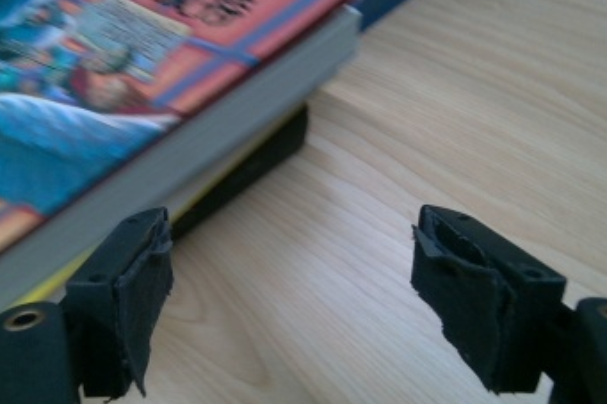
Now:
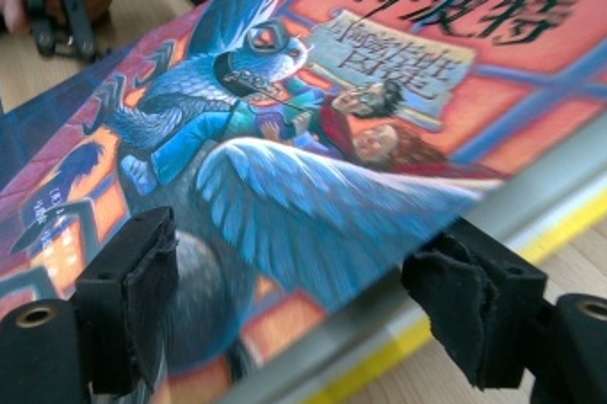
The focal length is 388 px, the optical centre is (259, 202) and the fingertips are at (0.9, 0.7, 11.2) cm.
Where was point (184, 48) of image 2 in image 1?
out of view
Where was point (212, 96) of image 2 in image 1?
out of view
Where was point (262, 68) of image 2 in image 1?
[30, 37]
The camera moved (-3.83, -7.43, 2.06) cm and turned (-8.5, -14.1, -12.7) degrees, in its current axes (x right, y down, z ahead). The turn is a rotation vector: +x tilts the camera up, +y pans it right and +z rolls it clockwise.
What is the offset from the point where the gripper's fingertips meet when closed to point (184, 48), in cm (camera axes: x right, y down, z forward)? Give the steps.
In image 1: out of view, so can't triangulate
Estimated depth: about 18.5 cm
Right of the camera = (x - centre x) * depth / focal length = (184 - 259) * 18.5 / 388 = -3.6 cm
Down from the camera = (y - centre y) * depth / focal length = (48 - 202) * 18.5 / 388 = -7.3 cm
Offset = (right, down, depth) - fingertips = (-3.6, -7.3, 18.5) - (0.9, 0.7, 11.2) = (-4.5, -8.0, 7.3) cm
Between the fingers? no
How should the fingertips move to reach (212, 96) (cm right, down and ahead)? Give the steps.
In image 1: out of view, so can't triangulate
Estimated depth: about 16.4 cm
Right of the camera = (x - centre x) * depth / focal length = (212 - 259) * 16.4 / 388 = -2.0 cm
Down from the camera = (y - centre y) * depth / focal length = (96 - 202) * 16.4 / 388 = -4.5 cm
Offset = (right, down, depth) - fingertips = (-2.0, -4.5, 16.4) - (0.9, 0.7, 11.2) = (-2.9, -5.2, 5.2) cm
Between the fingers? no
